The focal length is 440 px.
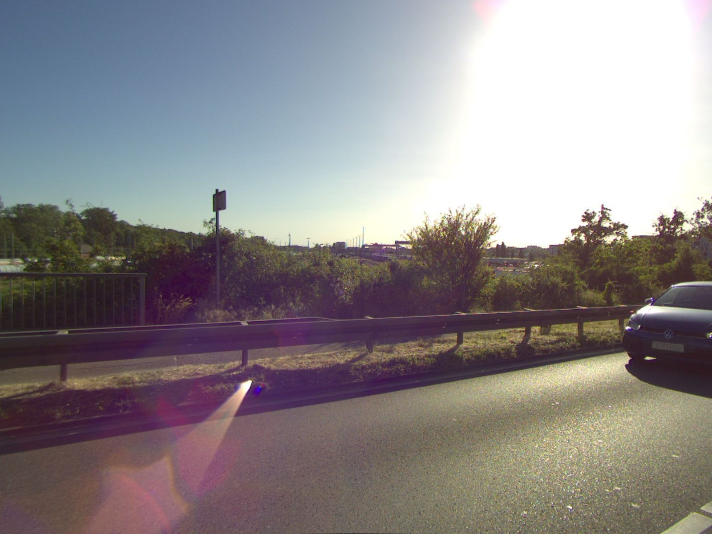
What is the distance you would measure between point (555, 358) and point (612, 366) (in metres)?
0.85

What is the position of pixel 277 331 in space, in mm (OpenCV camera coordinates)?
(-1024, 809, 5741)

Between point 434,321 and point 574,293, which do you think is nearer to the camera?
point 434,321

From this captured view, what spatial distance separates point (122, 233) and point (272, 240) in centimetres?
430

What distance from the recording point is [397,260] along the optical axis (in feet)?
42.0

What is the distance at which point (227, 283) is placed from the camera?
30.0 feet

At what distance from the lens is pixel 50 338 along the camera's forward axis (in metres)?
4.49

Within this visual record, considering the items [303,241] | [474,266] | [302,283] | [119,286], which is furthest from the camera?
[474,266]

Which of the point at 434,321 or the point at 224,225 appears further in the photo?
the point at 224,225

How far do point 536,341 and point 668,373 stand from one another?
7.15 ft

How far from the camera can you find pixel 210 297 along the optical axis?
8589mm

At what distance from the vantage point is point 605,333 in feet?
31.6

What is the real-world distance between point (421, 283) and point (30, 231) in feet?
34.0

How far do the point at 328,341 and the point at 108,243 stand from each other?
8088 millimetres

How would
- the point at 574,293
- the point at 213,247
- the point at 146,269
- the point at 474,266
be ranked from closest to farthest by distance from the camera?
the point at 146,269 → the point at 213,247 → the point at 474,266 → the point at 574,293

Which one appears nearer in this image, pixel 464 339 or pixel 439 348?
pixel 439 348

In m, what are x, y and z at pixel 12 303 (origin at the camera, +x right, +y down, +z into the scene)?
(-5.73, 0.59, 7.37)

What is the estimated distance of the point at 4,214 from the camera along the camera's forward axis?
440 inches

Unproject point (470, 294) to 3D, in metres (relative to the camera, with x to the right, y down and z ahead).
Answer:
(3.40, 0.78, 13.03)

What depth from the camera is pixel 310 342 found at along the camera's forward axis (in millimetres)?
7315

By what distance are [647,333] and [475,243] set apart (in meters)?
6.03

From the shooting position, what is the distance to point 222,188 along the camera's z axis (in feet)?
27.2

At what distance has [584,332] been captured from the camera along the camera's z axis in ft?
30.6
